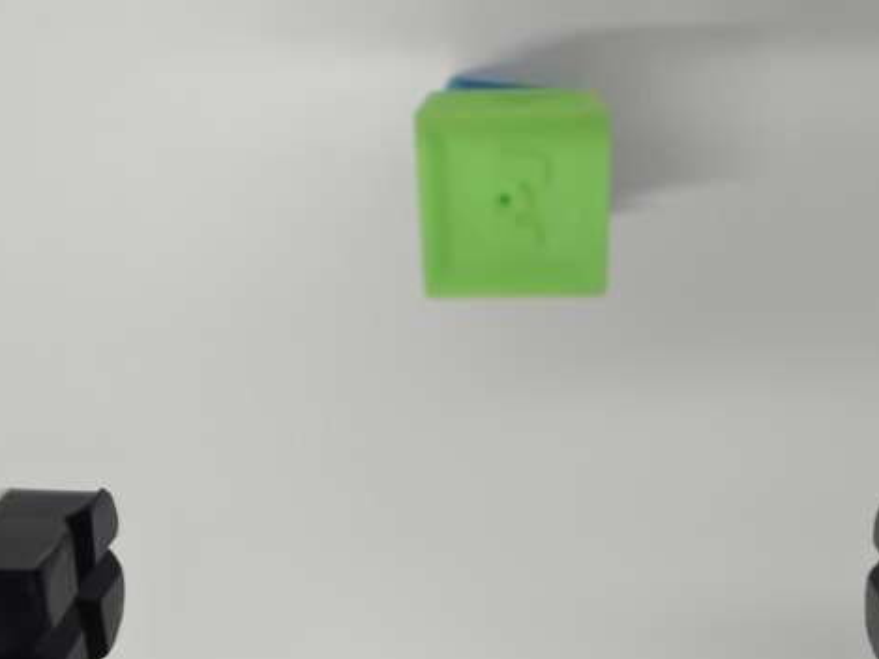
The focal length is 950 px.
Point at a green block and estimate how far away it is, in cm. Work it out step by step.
Location: (510, 160)
Edge pixels: (420, 192), (608, 192)
Apparent size = 608 - 420 = 188 px
Physical size ≈ 5.3 cm
Distance from the camera = focal length * physical size / apparent size = 950 * 5.3 / 188 = 26.8 cm
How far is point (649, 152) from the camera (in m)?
0.369
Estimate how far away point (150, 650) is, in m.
0.438
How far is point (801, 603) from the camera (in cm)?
42.7
